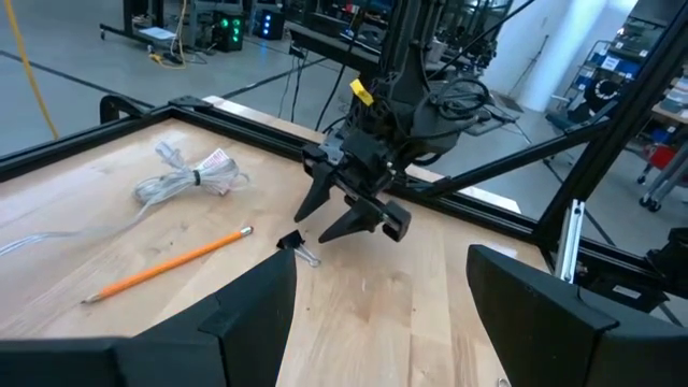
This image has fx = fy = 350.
Camera-to-point at 367,224 range? Answer in cm. Roughly is fine. Write numbers in words.
Forty-five centimetres

The point at 541,110 or the point at 173,59, which one's closer?
The point at 173,59

What's the camera depth reading for the point at 648,99? Answer in cm. Roughly is fine. Write numbers in words.
Forty-nine centimetres

What depth would a depth sensor at the camera report for the point at 363,337? Answer in cm. Roughly is fine. Write numbers in words.
Thirty-five centimetres

Guess how far the point at 86,83 is from the lens. Answer in cm. Roughly is fine. Write numbers in words.
Two hundred seventy-four centimetres

what depth is the point at 599,213 at
Answer in cm. Roughly is fine. Write numbers in words.
Three hundred thirty-nine centimetres

